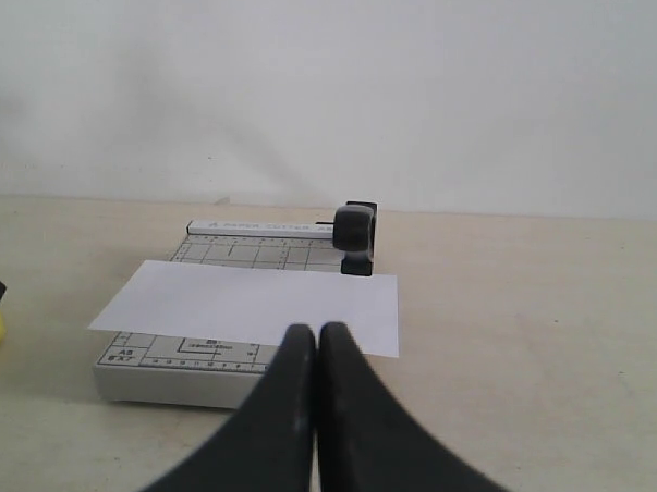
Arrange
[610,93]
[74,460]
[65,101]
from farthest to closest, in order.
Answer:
[65,101], [610,93], [74,460]

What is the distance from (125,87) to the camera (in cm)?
65.1

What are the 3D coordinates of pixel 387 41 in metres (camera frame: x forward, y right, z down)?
(0.590, 0.066, -0.228)

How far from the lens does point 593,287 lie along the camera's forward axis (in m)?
0.54

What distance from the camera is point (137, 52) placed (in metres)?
0.63

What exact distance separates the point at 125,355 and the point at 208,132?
1.148 feet

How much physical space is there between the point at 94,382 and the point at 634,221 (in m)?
0.62

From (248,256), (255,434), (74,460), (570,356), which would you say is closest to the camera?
(255,434)

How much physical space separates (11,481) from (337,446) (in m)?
0.37

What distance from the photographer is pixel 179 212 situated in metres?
0.70

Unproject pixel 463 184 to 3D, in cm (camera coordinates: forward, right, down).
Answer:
(66.6, 16.7, -7.7)

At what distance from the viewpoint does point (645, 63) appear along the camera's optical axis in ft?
1.88

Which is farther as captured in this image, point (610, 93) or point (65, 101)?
point (65, 101)

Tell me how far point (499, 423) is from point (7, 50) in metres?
0.68

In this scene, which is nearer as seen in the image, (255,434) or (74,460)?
(255,434)

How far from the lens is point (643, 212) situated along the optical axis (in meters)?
0.66

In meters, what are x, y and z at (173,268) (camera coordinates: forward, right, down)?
(0.504, -0.145, 0.021)

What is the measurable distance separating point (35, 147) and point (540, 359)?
65.7 cm

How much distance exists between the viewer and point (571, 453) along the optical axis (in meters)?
0.37

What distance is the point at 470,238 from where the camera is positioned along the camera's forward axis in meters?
0.63

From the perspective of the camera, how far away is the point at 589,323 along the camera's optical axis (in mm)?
490

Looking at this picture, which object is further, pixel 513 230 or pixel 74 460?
pixel 513 230

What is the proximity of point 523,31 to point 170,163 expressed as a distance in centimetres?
45.1
